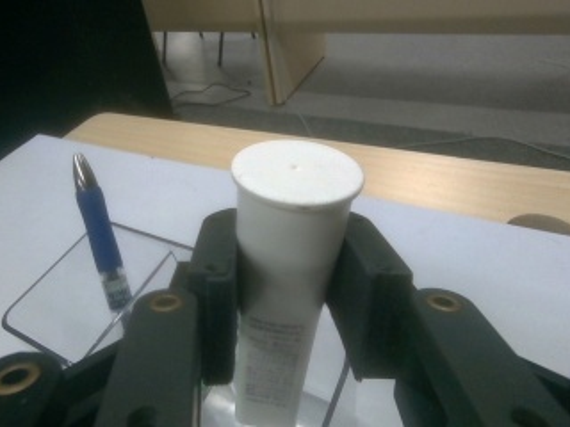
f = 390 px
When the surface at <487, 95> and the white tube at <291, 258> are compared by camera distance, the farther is the surface at <487, 95>.
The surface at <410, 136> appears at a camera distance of 5.2 ft.
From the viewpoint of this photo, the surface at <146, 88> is 4.1 ft away.
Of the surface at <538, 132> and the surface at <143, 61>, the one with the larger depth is the surface at <538, 132>.
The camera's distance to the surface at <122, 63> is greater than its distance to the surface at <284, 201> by 3.6 ft.
